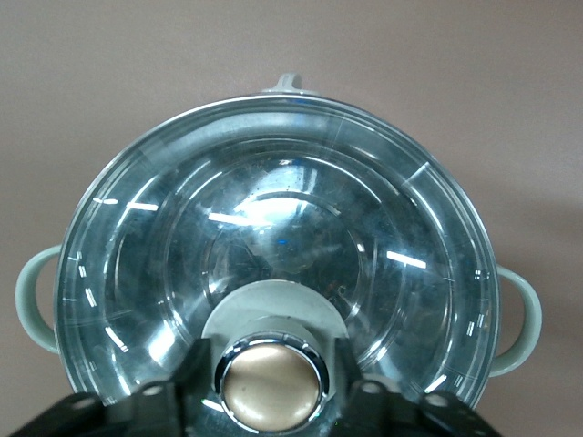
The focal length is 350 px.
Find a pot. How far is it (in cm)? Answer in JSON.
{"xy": [284, 186], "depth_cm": 19.0}
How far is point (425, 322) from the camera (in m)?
0.189
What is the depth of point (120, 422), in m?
0.104
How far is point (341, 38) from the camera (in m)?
0.295
